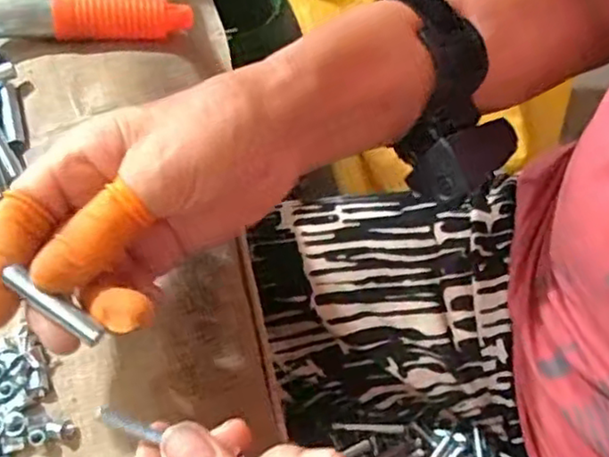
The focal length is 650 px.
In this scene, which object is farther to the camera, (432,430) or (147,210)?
(432,430)

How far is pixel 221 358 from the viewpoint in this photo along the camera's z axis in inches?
12.09

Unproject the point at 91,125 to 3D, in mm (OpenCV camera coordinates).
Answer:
(-89, -42, 265)

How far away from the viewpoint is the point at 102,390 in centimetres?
29.1

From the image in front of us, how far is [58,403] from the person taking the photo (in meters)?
0.291

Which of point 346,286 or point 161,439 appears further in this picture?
point 346,286

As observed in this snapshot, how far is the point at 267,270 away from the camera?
444 mm

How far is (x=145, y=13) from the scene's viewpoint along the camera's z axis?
1.347 ft

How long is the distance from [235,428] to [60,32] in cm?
28.7

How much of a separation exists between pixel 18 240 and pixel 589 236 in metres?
0.249

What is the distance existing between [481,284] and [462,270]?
1.5 cm

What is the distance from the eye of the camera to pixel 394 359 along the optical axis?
0.458m

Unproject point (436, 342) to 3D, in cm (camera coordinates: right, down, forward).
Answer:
(8.7, 7.8, 44.1)

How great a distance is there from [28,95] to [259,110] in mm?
191

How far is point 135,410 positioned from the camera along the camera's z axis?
0.940ft

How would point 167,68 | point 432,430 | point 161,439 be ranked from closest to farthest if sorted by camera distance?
point 161,439 < point 167,68 < point 432,430

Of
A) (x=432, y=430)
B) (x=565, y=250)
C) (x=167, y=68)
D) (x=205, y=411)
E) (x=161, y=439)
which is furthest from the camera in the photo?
(x=432, y=430)

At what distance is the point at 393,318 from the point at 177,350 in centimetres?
18.6

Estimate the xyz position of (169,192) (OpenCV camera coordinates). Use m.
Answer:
(-0.054, -0.014, 0.251)

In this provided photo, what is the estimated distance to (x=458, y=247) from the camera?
44.6 centimetres

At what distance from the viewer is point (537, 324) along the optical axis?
376 mm

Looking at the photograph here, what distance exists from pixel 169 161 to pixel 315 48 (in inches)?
3.65
